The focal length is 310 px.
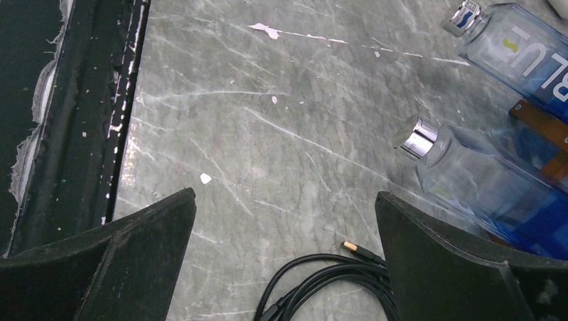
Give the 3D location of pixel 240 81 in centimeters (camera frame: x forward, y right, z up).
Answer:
(32.0, -4.4, 8.1)

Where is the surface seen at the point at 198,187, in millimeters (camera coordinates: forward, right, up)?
(285, -78, -25)

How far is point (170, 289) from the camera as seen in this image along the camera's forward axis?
125 mm

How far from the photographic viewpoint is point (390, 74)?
0.36 metres

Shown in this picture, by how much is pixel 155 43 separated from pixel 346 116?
0.21 metres

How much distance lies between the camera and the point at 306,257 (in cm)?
28.5

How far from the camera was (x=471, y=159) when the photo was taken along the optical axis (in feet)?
0.78

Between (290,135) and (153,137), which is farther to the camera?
(290,135)

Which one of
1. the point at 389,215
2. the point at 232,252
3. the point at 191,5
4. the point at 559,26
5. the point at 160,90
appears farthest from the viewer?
the point at 559,26

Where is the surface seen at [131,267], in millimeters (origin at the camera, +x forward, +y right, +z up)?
(96, -47, -33)

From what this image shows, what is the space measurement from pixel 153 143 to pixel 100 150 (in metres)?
0.04

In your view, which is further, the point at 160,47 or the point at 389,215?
the point at 160,47

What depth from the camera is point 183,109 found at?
30.1 centimetres

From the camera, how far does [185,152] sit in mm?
291

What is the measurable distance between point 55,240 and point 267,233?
6.74 inches

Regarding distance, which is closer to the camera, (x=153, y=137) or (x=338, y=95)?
(x=153, y=137)

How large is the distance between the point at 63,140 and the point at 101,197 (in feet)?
0.20

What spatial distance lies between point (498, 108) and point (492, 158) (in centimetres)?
19.8

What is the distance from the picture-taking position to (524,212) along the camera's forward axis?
0.808ft

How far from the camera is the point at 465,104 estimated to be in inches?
14.66

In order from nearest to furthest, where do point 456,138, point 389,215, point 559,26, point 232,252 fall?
1. point 389,215
2. point 456,138
3. point 232,252
4. point 559,26

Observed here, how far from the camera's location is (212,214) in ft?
0.92

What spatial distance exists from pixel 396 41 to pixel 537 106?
169 millimetres
